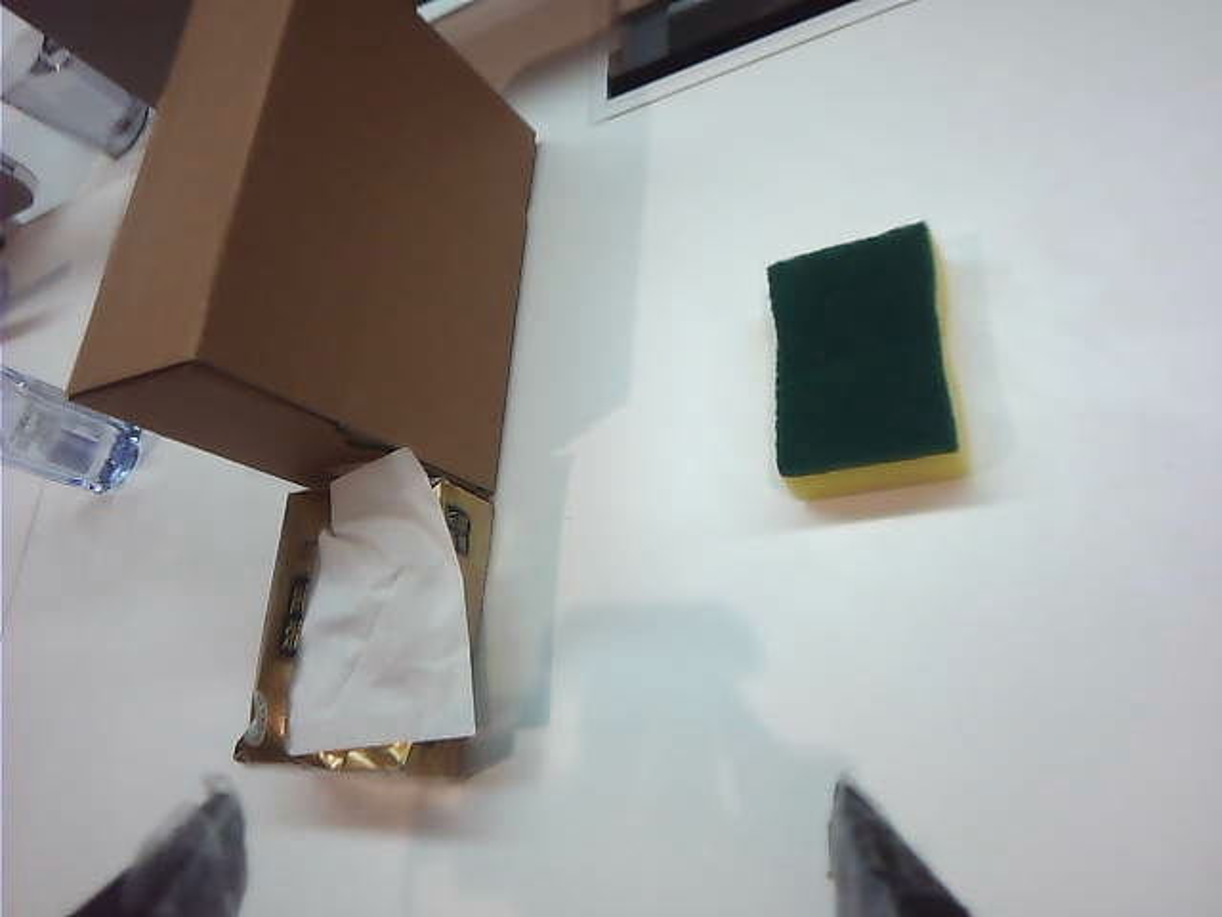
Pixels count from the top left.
If a loop walks image rows from top to bottom, which of the tissue pack or the sponge does it hit first? -> the sponge
Sorting the tissue pack and the sponge by pixel row counted from the top, smallest first, which ends up first in the list: the sponge or the tissue pack? -> the sponge
Reading this image like a line of English text, which would you reach first, the tissue pack or the sponge? -> the tissue pack
After a vertical flip of this frame, where would the sponge appear: right or left? -> right
To turn away from the tissue pack, should the wrist camera pan right or left? -> right
